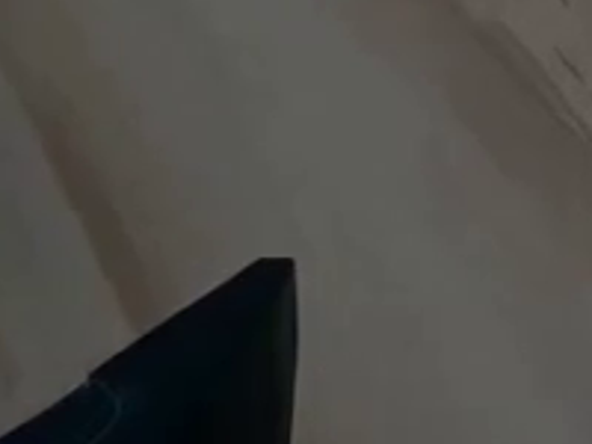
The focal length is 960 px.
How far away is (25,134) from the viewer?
34.5 cm

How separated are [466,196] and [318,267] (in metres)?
0.047

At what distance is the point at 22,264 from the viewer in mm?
333

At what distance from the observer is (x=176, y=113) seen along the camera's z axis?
12.16 inches

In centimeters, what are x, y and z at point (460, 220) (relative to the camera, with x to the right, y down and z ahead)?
(4.3, -0.1, 24.9)

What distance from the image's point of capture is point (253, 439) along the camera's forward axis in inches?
3.41

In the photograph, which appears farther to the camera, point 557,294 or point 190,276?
point 190,276

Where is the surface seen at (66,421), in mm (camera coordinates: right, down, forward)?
(-16, 14, 71)

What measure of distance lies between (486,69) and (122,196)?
127mm

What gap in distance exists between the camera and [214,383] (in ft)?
0.249

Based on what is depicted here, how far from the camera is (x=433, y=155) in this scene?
0.256 m

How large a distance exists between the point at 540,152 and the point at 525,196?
1.2 centimetres

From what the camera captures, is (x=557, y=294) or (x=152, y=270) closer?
(x=557, y=294)

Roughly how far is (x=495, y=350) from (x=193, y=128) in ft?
0.396

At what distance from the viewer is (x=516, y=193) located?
0.241 m

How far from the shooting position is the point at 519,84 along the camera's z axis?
0.246 metres

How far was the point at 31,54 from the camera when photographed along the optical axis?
0.352 meters

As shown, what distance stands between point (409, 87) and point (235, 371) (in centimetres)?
19.4

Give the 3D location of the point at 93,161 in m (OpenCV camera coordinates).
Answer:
(-0.066, -0.021, 0.325)

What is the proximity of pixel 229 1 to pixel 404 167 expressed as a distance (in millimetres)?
88
